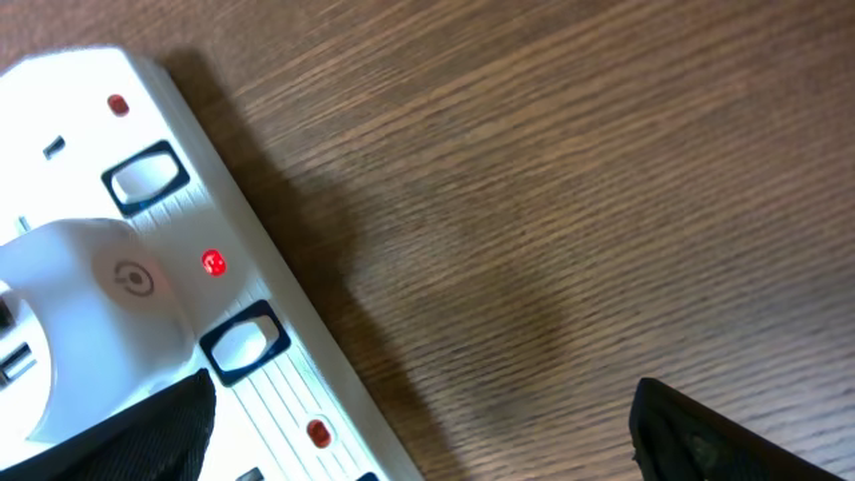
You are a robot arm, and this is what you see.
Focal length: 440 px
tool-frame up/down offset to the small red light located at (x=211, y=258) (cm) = 1.8 up
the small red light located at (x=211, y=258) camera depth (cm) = 11.7
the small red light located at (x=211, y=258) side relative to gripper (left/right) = left
